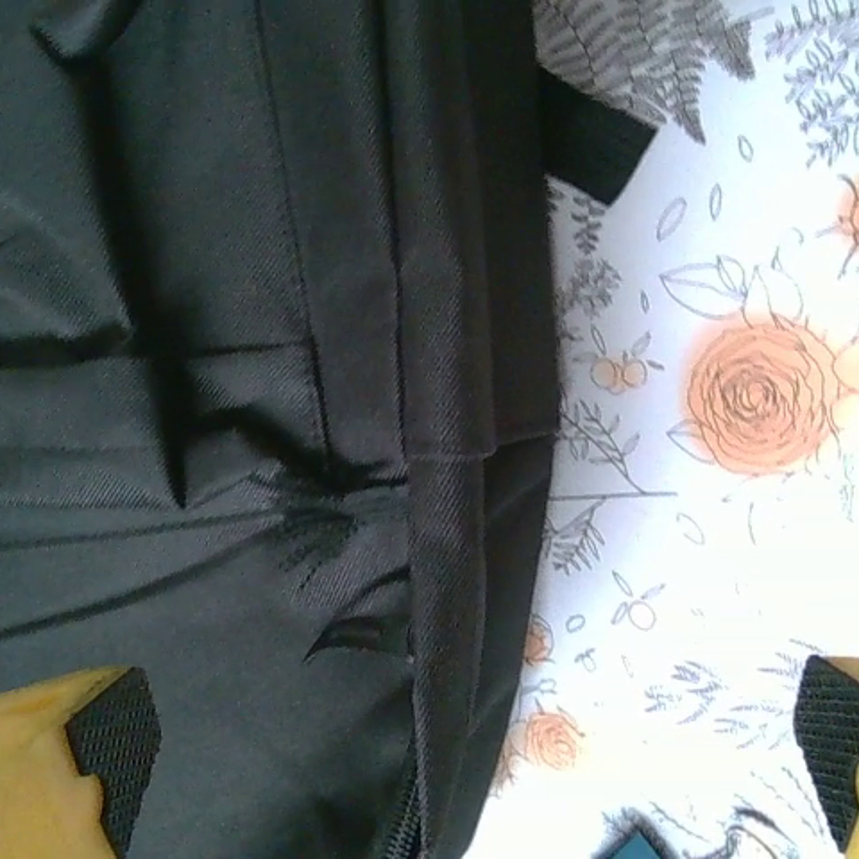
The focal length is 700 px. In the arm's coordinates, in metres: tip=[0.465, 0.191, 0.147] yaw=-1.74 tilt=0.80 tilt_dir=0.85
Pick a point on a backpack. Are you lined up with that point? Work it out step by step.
Backpack: at (158, 448)
Going straight down, the gripper lands at: (783, 535)
Gap right in the image ≈ -0.172 m
Gap up in the image ≈ 0.023 m
Image right, in the arm's axes = (cos(yaw), sin(yaw)) = (cos(-1.74), sin(-1.74)) = (-0.168, -0.986)
Image up, in the arm's axes = (-sin(yaw), cos(yaw)) = (0.986, -0.168)
Move = gap right * image right + gap up * image up = -0.172 * (-0.168, -0.986) + 0.023 * (0.986, -0.168) = (0.052, 0.166) m
New position = tip + move = (0.465, 0.191) + (0.052, 0.166) = (0.517, 0.357) m
Length of the move = sqrt(0.052^2 + 0.166^2) = 0.174 m
Lined up (within 0.02 m)? 0.174 >= 0.02, so no
